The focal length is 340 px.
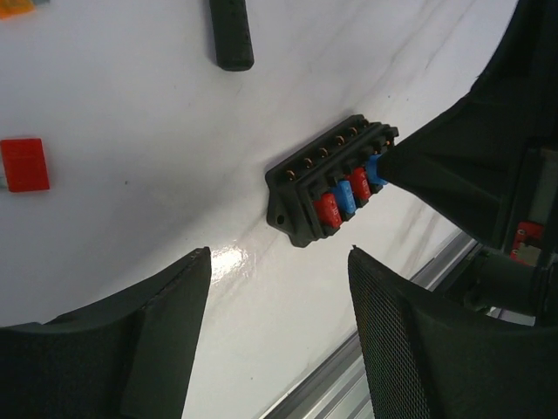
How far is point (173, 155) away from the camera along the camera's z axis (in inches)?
6.33

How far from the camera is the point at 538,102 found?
10.9 centimetres

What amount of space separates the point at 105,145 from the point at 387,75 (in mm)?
219

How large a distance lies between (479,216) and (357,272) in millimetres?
68

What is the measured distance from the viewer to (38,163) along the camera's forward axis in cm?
12.4

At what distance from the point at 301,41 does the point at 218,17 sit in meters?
0.07

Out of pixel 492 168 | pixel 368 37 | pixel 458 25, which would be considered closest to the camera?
pixel 492 168

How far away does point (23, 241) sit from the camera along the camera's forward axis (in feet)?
0.41

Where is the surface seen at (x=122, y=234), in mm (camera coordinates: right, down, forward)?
(-68, 10, 149)

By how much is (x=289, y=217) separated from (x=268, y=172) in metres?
0.03

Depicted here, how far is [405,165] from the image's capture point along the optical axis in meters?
0.18

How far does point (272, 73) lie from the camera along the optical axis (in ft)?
0.64

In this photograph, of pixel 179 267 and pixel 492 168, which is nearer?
pixel 179 267

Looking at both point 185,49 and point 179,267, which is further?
point 185,49

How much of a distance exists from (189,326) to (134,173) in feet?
0.24

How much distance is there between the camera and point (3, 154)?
0.387 ft

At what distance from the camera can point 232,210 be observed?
18.5 cm

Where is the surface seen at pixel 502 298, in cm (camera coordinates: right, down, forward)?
(25.5, 10.0, 38.5)

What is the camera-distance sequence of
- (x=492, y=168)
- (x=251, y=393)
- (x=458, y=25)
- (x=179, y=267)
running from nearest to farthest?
1. (x=179, y=267)
2. (x=492, y=168)
3. (x=251, y=393)
4. (x=458, y=25)

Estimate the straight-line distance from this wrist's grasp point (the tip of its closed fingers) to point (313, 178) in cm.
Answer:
5.7

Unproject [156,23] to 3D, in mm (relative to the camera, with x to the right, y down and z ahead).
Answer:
(-54, -83, 150)

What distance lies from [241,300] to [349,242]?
10.0 centimetres

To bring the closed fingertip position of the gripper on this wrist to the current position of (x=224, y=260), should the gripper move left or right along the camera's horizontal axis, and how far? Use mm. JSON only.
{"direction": "left", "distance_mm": 23}

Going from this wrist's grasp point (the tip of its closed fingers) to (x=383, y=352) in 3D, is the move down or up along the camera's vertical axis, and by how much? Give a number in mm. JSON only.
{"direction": "down", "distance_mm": 23}

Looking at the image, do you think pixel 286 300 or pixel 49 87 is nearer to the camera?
pixel 49 87

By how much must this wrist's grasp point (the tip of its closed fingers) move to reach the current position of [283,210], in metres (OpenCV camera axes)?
(0.009, -0.018, 0.047)

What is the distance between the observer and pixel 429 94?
0.32 meters
